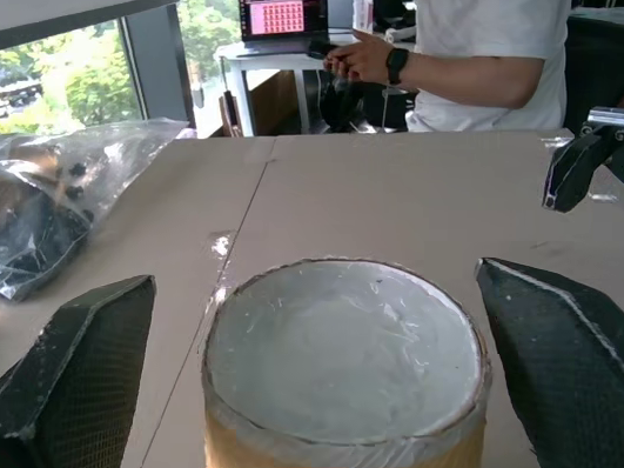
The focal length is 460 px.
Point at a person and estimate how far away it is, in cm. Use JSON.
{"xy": [485, 35], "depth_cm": 79.7}
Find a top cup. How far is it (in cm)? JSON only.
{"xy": [344, 389], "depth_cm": 8.5}
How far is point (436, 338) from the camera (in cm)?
9.0
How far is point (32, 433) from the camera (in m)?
0.06
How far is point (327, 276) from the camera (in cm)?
10.9
